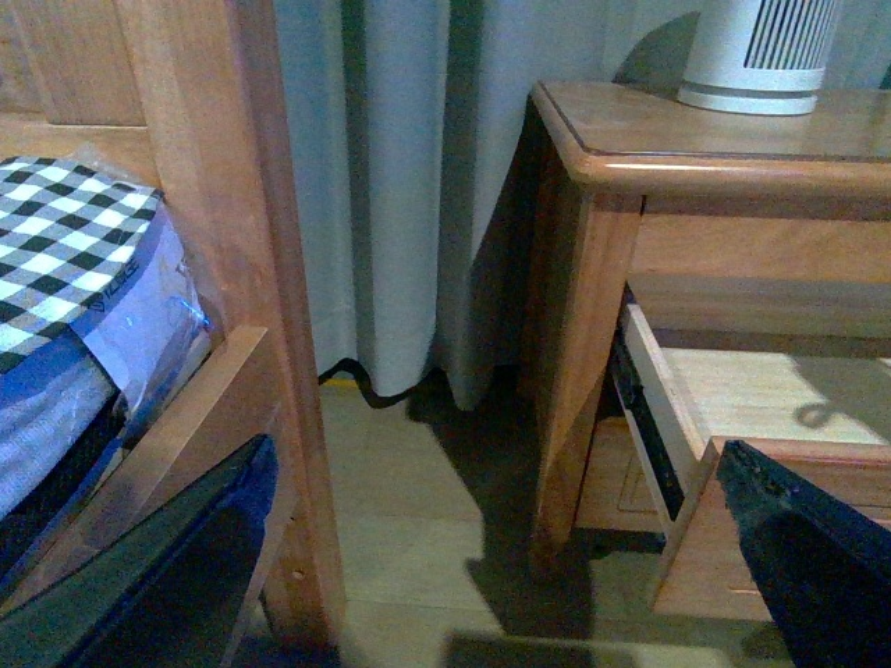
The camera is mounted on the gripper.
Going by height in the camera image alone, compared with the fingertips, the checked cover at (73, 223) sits higher.
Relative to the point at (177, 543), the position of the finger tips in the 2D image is higher.
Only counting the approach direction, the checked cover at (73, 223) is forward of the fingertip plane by 19 cm.
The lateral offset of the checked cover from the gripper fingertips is 19 cm to the left.
